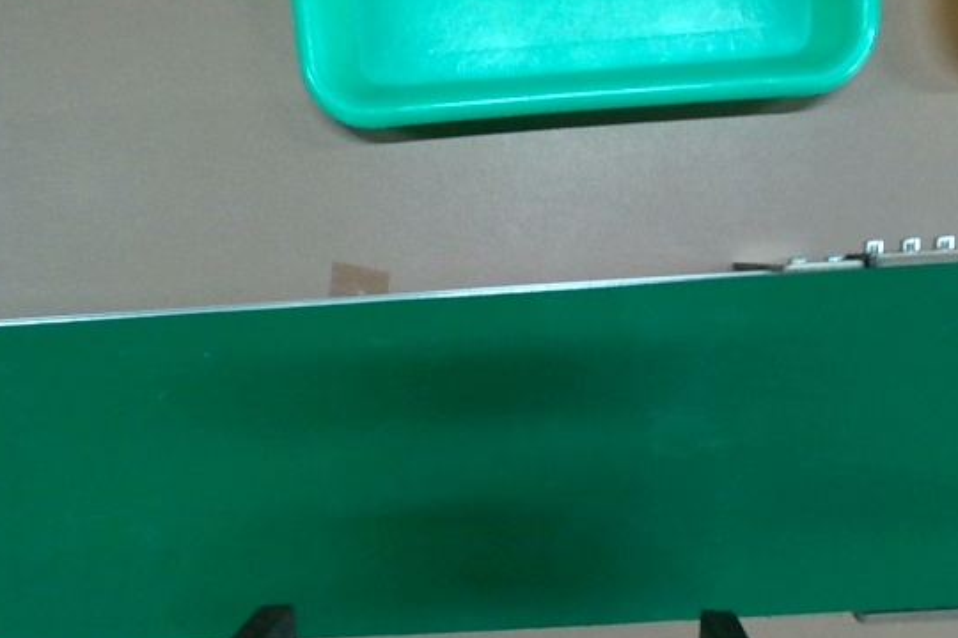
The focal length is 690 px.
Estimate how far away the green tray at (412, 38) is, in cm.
30.0
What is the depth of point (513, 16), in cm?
31.6
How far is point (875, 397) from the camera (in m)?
0.28
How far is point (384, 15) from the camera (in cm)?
31.7
